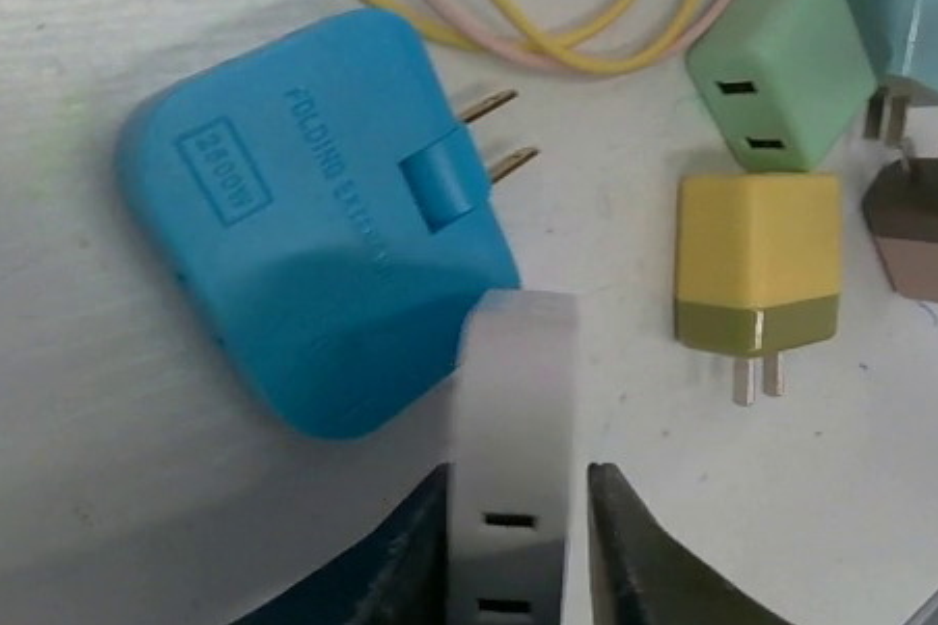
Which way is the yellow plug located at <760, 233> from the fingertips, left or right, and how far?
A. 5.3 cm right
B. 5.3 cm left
A. 5.3 cm right
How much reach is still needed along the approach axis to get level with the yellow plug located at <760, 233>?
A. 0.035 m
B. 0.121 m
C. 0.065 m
C. 0.065 m
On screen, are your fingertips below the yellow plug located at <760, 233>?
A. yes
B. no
A. yes
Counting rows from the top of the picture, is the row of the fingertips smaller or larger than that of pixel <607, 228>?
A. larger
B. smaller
A. larger
